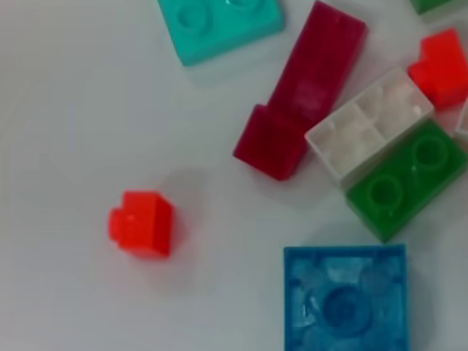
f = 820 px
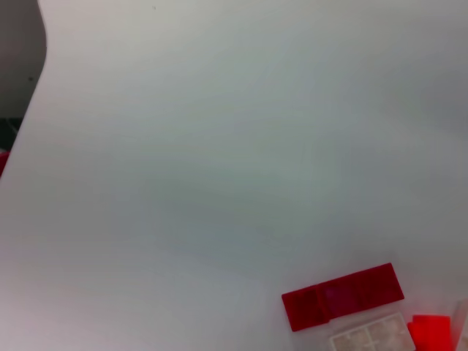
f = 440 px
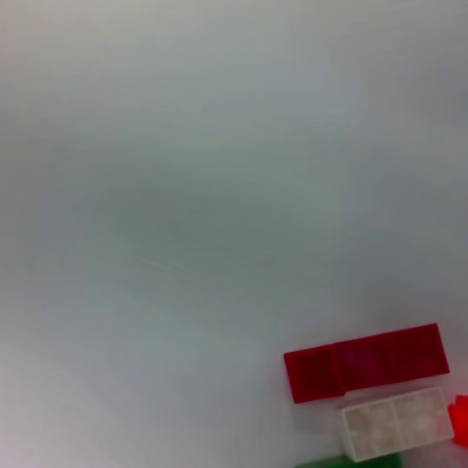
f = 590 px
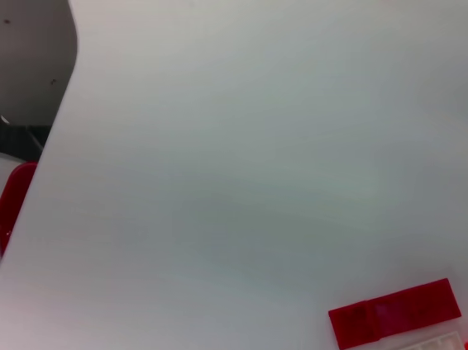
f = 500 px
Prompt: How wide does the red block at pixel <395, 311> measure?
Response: About 1.6 cm.

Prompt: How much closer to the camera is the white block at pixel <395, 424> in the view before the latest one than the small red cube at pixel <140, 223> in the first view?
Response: 3.1 cm.

